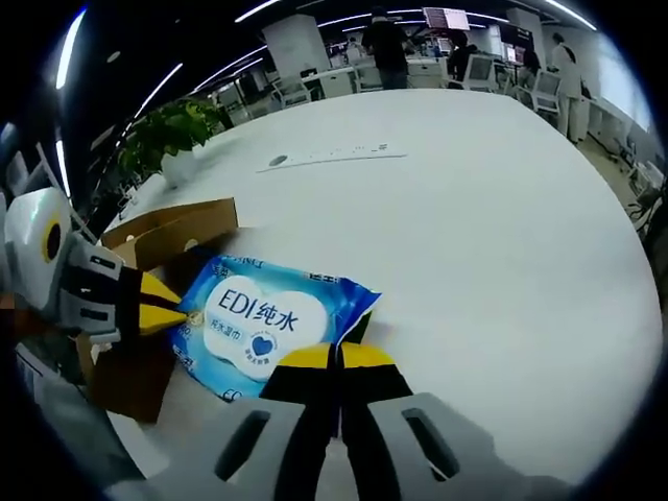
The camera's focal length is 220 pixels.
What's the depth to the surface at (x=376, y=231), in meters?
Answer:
0.220 m.
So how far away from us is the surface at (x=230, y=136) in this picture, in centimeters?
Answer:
84.8 cm.
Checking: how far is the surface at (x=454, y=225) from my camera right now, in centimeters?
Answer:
19.6 cm.
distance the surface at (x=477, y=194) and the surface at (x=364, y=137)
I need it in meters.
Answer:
0.256 m.
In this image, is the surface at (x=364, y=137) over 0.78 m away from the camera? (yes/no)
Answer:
No.
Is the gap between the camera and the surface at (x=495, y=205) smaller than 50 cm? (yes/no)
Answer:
Yes.
